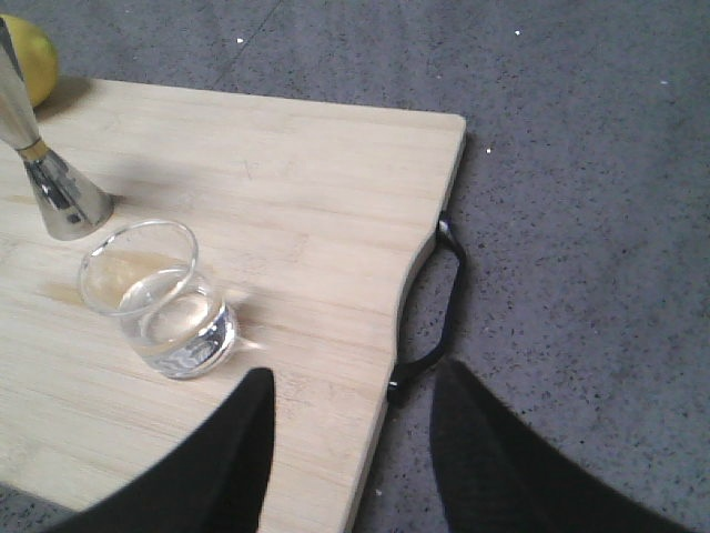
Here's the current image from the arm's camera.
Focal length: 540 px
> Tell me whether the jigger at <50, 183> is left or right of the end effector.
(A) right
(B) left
B
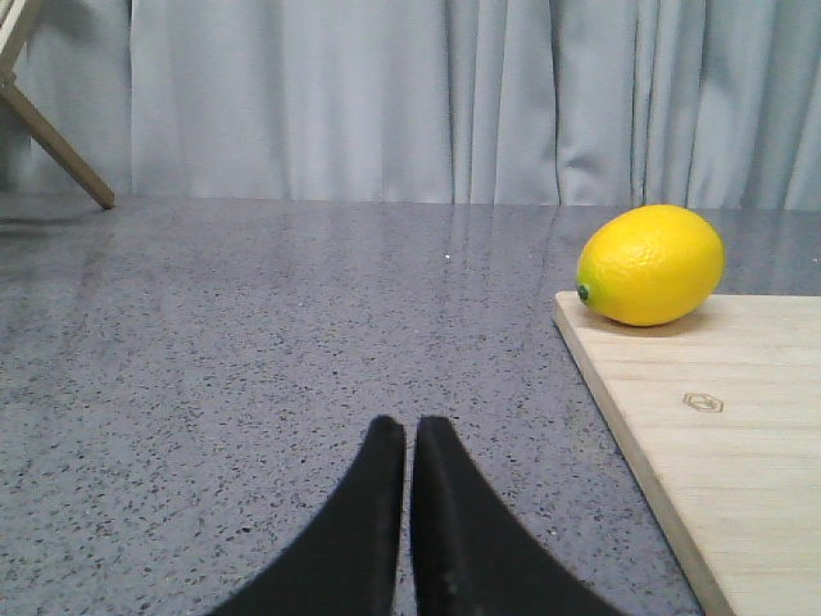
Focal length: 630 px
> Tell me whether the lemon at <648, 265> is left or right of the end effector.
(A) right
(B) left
A
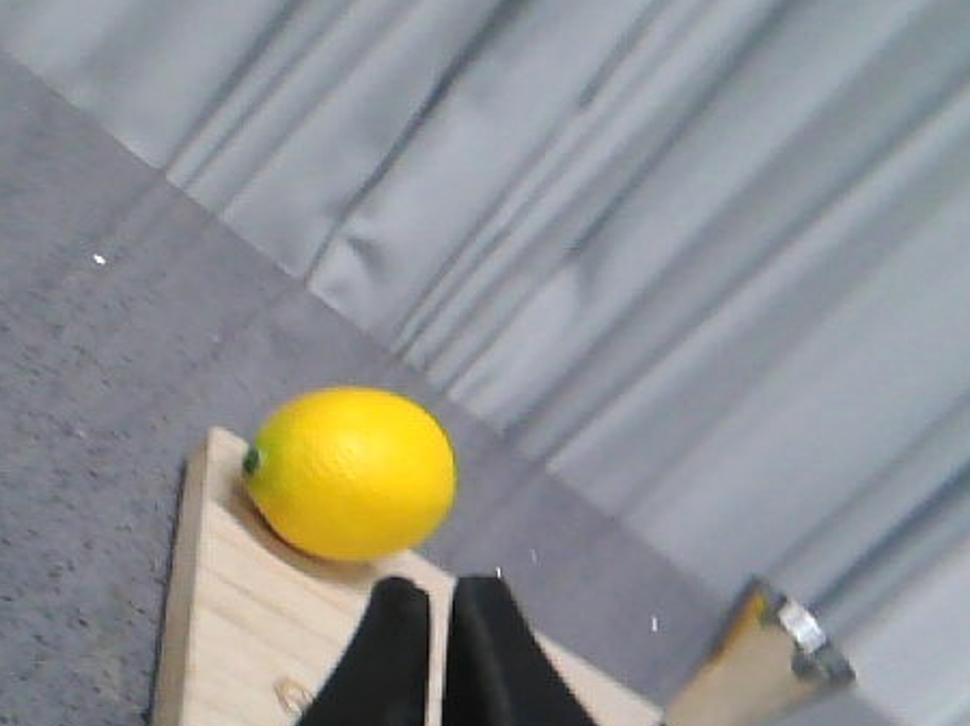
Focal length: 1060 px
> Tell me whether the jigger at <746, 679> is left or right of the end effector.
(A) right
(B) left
A
